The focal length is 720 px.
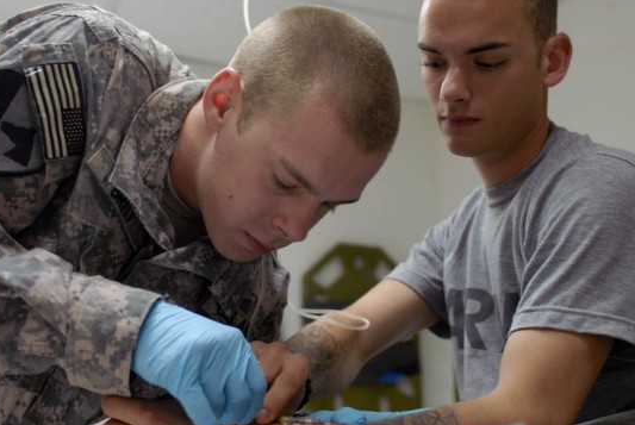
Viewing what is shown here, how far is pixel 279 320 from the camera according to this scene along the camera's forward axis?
1.46m

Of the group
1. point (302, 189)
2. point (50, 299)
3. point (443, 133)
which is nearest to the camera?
point (50, 299)

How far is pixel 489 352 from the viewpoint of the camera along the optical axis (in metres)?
1.45

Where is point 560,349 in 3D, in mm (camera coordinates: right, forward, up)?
(366, 1086, -206)

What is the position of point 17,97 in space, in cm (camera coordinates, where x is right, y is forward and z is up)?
(-41, 98, 16)

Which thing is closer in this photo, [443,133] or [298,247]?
[443,133]

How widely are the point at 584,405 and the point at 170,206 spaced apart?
81 centimetres

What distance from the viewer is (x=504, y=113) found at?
57.1 inches

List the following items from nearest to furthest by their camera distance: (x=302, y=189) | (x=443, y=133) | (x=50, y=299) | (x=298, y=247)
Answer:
(x=50, y=299), (x=302, y=189), (x=443, y=133), (x=298, y=247)

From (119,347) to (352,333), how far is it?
77 cm

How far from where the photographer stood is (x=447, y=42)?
4.74ft

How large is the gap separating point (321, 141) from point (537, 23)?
70 centimetres

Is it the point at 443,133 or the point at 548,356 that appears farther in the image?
the point at 443,133

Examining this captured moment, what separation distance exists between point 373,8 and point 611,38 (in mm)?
1013

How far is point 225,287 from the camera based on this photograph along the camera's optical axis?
1.25m

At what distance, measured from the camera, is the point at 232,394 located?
1000mm

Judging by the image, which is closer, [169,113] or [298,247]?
[169,113]

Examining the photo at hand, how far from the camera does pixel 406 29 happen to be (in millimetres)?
3347

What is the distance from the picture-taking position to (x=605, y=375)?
1258 millimetres

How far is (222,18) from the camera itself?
3.26 meters

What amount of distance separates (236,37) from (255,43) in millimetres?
2364

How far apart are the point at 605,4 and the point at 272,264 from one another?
6.60ft

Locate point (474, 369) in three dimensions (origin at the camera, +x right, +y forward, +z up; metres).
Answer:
(0.32, 1.48, -0.32)
